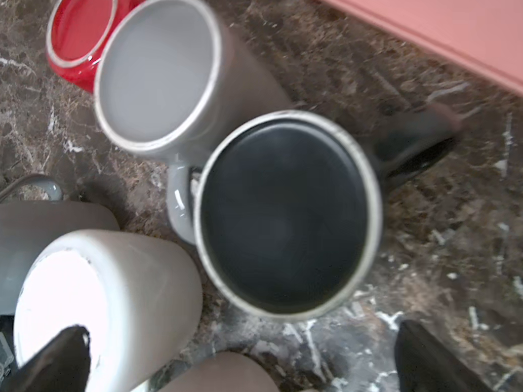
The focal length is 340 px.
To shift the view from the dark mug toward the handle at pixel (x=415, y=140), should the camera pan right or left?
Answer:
right
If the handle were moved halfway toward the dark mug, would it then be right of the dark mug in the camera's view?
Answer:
yes
